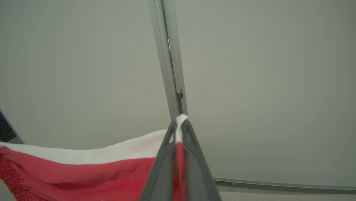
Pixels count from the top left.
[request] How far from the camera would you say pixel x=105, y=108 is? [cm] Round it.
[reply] Approx. 59 centimeters.
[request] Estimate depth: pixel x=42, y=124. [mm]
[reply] Approx. 737 millimeters.
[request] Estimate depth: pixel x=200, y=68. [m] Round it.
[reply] Approx. 0.43 meters.
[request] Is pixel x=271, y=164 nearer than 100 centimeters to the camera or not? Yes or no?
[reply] Yes.
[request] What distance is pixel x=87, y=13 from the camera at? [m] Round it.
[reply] Approx. 0.43 meters.
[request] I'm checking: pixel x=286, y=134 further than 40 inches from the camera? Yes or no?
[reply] No.
